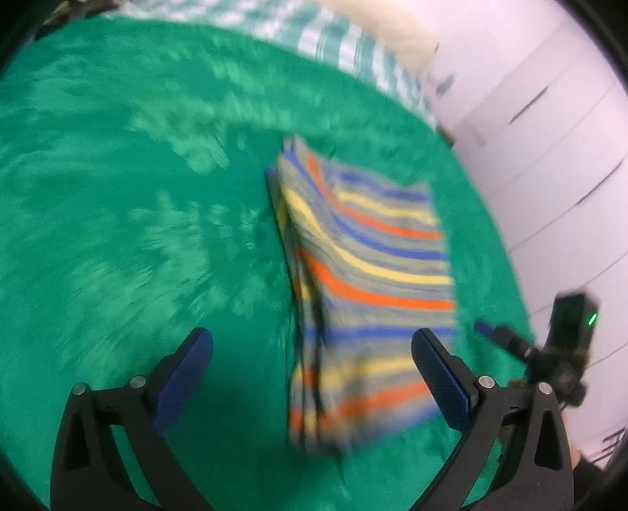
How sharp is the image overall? The image is rather soft and blurry, particularly in the background.
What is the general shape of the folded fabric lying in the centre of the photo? Roughly rectangular
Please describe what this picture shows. The picture shows a folded grey cloth with blue, yellow and orange stripes lying on a green fabric surface, with two dark gripper fingers in the foreground and another dark device at the right.
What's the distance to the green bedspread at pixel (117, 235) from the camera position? About 12.2 centimetres.
